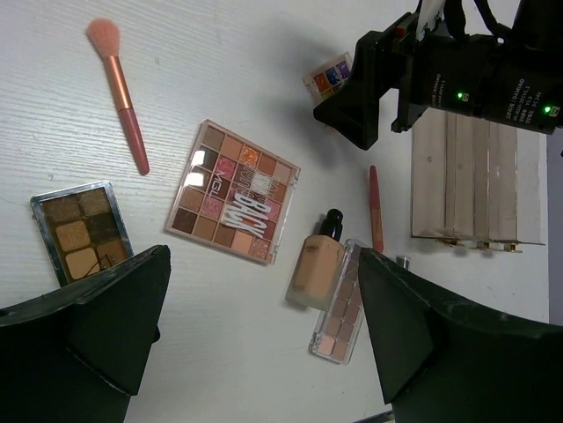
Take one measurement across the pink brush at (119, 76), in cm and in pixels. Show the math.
Real span ≈ 9.6 cm
Endpoints: (97, 19), (144, 142)
Span in pixels = √((144 - 97)² + (142 - 19)²) = 132 px
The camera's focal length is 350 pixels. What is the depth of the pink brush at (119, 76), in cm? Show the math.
Distance = focal length × real span / span in pixels = 350 × 9.6 / 132 = 25.5 cm
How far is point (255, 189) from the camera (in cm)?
32.3
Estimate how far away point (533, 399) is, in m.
0.052
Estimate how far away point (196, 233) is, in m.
0.291
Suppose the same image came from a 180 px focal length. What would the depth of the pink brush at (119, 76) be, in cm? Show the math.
Distance = focal length × real span / span in pixels = 180 × 9.6 / 132 = 13.1 cm
